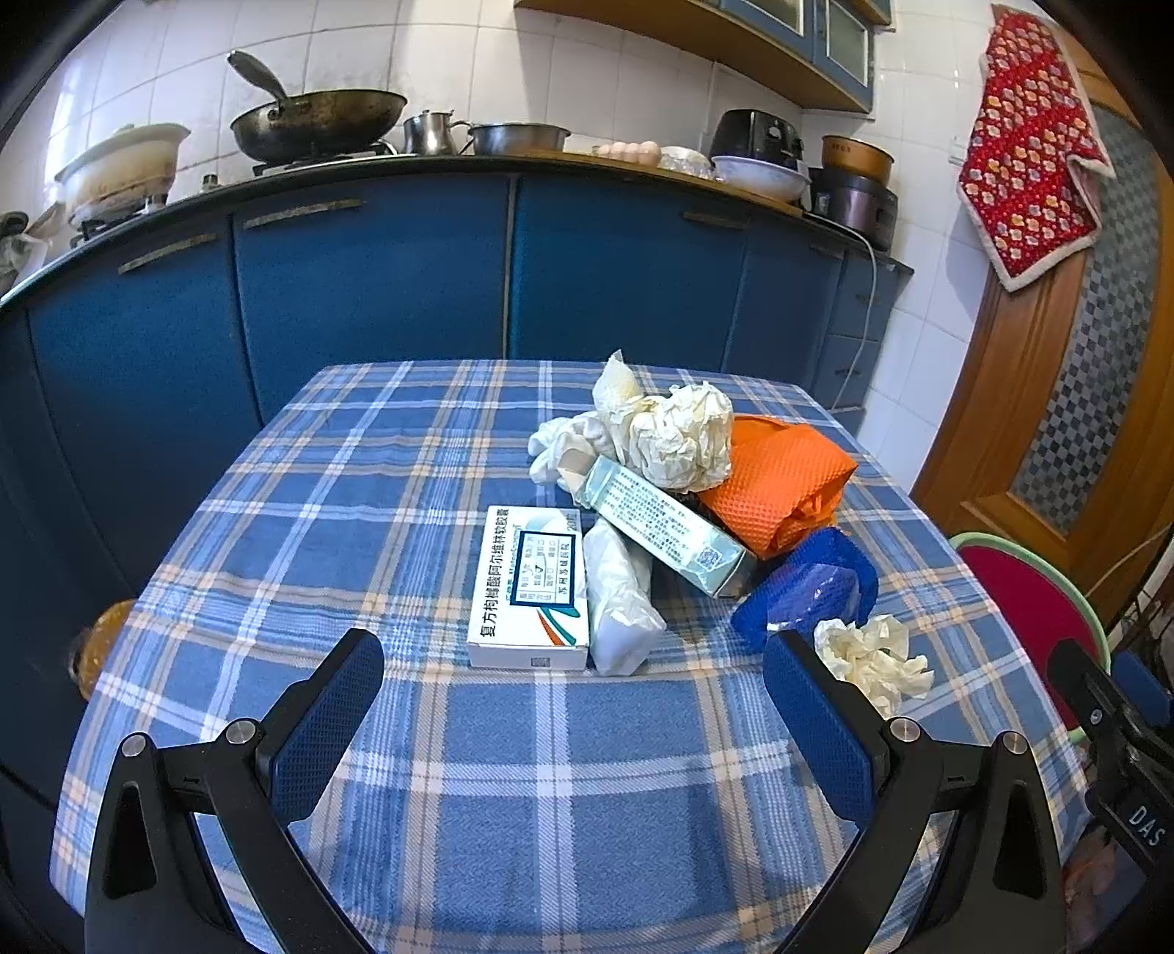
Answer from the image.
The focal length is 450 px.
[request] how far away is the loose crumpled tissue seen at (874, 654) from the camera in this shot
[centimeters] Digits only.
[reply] 14.9
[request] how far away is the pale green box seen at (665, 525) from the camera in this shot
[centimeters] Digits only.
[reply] 19.4
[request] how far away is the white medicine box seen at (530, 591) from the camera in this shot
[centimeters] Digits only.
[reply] 19.4
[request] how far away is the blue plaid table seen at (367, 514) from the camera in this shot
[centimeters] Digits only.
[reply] 25.4
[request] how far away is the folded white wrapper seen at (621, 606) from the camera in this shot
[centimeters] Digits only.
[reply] 17.3
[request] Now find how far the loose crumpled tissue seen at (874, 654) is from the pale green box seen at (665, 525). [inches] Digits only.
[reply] 4.3
